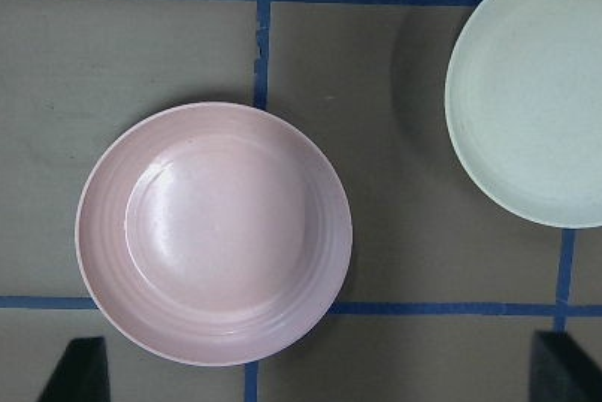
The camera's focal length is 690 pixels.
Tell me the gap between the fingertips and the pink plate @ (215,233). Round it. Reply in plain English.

That's about 37 centimeters.

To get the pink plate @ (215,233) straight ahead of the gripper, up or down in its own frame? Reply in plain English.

Go down.

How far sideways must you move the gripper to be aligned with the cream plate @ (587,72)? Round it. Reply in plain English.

It's 23 centimeters right.

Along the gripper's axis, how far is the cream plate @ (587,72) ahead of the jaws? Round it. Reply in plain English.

Looks like 36 centimeters.

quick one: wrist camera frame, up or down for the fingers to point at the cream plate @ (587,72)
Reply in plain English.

Camera frame says up.

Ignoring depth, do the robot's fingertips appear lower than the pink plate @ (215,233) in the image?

Yes.

